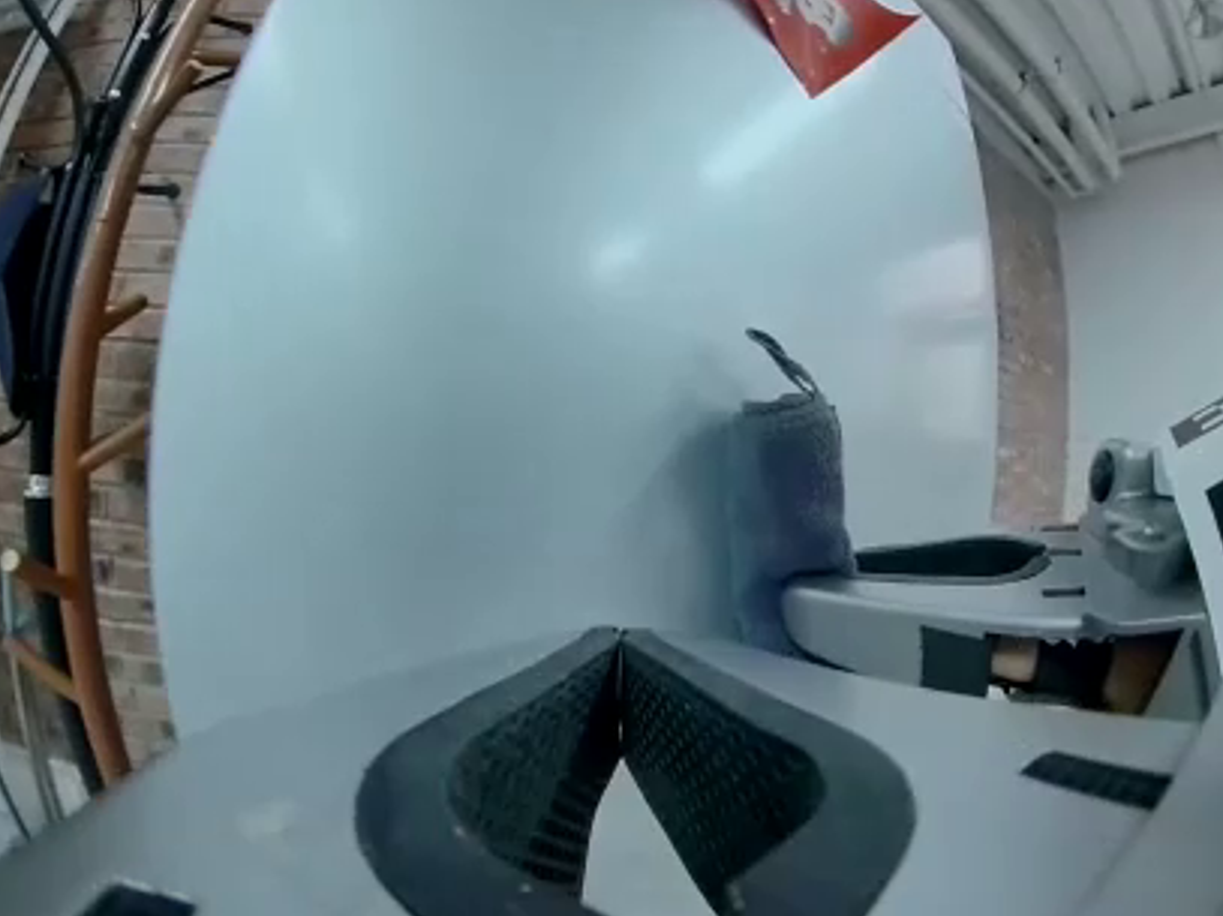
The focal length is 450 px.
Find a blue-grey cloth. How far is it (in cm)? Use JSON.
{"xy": [785, 445], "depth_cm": 15.0}
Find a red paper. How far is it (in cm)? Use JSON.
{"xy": [824, 25], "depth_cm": 21.5}
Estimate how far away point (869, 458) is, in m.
0.233
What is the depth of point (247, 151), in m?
0.117
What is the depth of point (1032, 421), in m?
1.604
